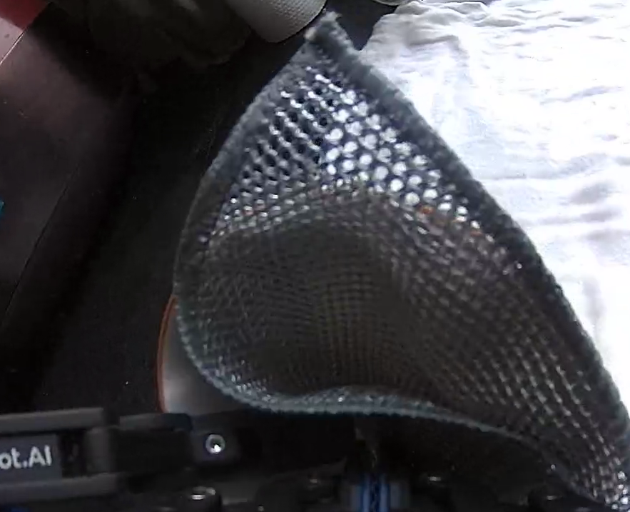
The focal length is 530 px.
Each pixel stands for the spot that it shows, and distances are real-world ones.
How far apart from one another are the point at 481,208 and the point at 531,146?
0.140m

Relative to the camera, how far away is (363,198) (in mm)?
81

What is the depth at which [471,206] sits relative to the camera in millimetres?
75

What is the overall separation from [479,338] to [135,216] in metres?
0.388

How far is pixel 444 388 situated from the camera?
0.286 ft

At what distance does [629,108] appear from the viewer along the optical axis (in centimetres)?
17.3

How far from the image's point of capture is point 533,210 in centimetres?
18.0

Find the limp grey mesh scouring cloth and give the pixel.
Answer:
(364, 265)

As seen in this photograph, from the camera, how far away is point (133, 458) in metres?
0.105

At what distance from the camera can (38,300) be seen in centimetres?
38.5

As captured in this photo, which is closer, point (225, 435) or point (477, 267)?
point (477, 267)

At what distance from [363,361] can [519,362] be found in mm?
29

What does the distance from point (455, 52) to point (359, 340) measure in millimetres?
216

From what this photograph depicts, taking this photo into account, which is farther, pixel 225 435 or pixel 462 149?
pixel 462 149

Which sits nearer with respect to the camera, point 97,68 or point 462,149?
point 462,149

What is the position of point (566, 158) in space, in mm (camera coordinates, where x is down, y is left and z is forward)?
(-39, -93, 181)

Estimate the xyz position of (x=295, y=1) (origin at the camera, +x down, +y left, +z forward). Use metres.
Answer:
(-0.210, 0.021, 0.401)

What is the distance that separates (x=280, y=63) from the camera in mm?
400
